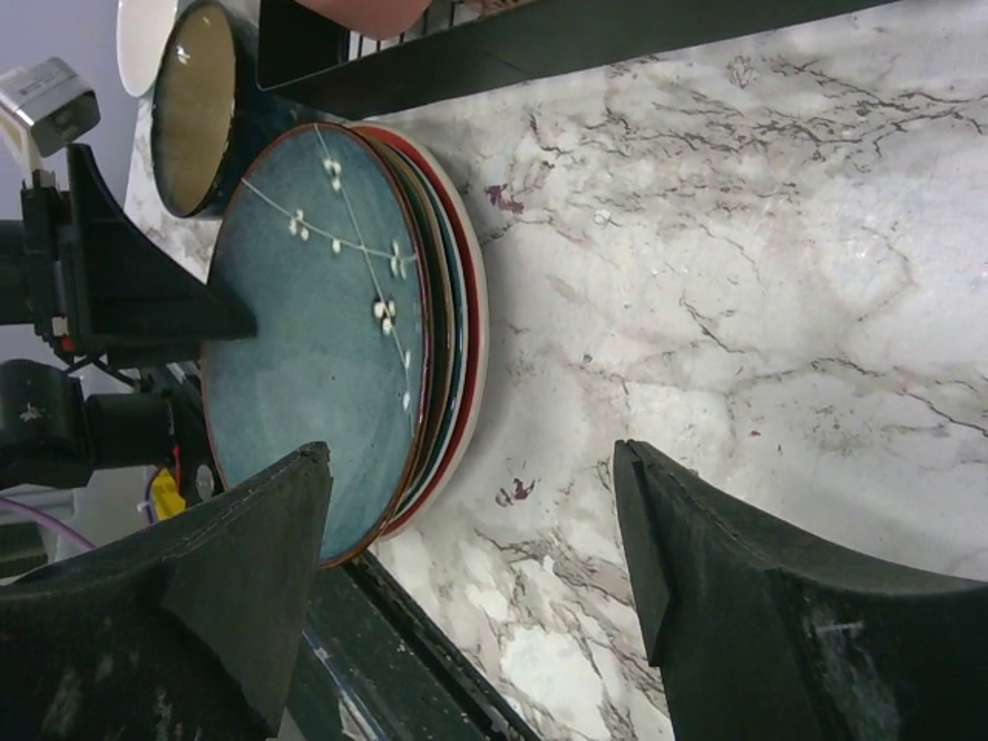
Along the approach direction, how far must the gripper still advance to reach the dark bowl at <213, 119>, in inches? 9.5
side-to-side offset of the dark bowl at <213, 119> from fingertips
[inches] left: 5.9
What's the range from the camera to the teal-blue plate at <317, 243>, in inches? 12.2
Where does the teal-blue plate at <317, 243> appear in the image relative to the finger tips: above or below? above
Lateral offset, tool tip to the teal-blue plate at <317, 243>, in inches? left: 3.4
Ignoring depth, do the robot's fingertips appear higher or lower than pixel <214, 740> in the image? higher
